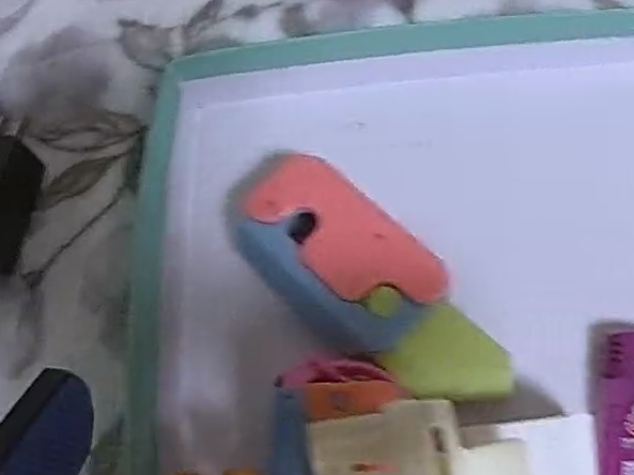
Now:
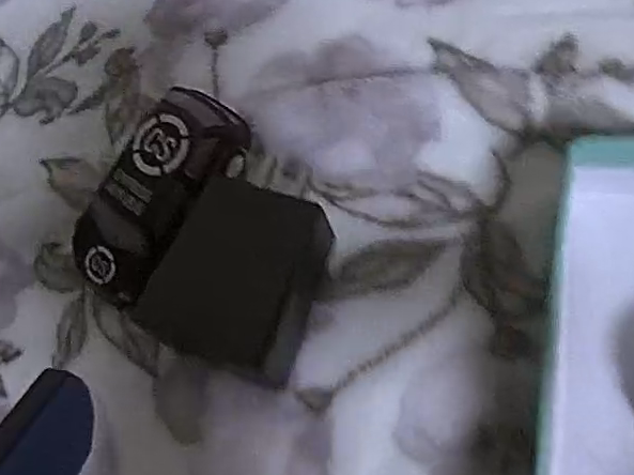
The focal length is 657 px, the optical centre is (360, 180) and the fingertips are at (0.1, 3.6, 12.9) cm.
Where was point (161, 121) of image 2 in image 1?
out of view
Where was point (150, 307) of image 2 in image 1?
out of view
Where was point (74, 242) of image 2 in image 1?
out of view
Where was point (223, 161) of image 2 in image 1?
out of view
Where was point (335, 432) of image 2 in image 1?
[44, 299]
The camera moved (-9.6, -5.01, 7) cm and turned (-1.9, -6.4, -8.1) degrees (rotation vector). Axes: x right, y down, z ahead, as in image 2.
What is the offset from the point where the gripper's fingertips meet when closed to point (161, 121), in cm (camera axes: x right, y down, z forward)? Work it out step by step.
In image 1: out of view, so can't triangulate
Estimated depth ≈ 19.4 cm
Right of the camera ≈ -6.1 cm
Down from the camera ≈ -1.8 cm
From the fingertips = (right, down, depth) − fingertips = (-6.1, -1.8, 19.4) − (0.1, 3.6, 12.9) = (-6.2, -5.4, 6.5) cm
Between the fingers? no
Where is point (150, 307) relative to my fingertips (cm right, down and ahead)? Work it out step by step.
In image 1: out of view, so can't triangulate
Estimated depth ≈ 17.3 cm
Right of the camera ≈ -5.8 cm
Down from the camera ≈ 3.5 cm
From the fingertips = (right, down, depth) − fingertips = (-5.8, 3.5, 17.3) − (0.1, 3.6, 12.9) = (-5.9, -0.1, 4.4) cm
Between the fingers? no
